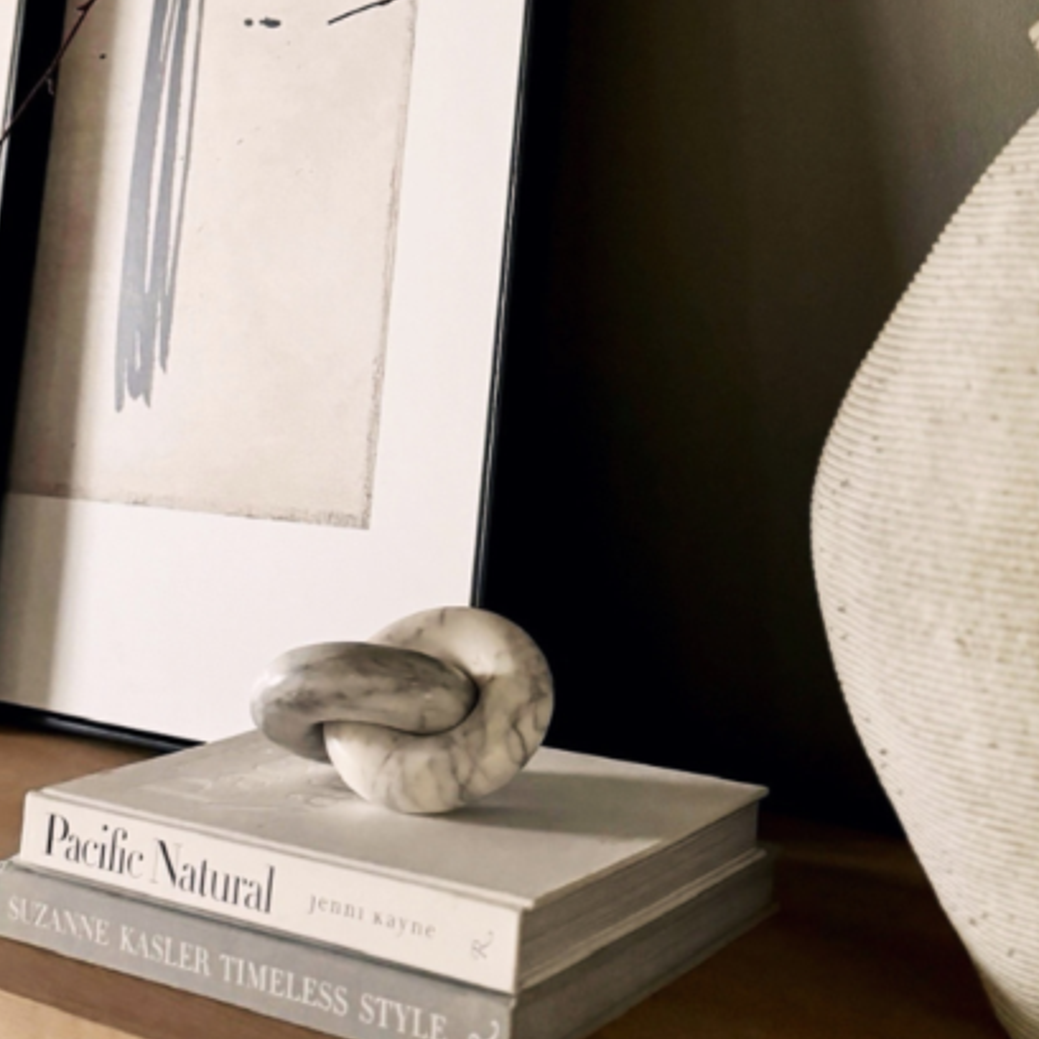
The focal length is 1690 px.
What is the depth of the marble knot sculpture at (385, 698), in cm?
70.6
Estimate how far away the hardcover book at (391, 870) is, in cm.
66.9
